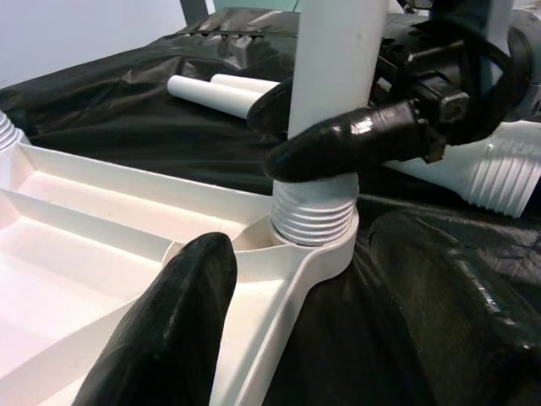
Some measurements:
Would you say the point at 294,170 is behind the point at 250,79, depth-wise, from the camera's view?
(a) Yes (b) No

b

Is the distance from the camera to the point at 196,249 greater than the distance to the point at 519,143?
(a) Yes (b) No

b

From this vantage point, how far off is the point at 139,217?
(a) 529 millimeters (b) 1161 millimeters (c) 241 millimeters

c

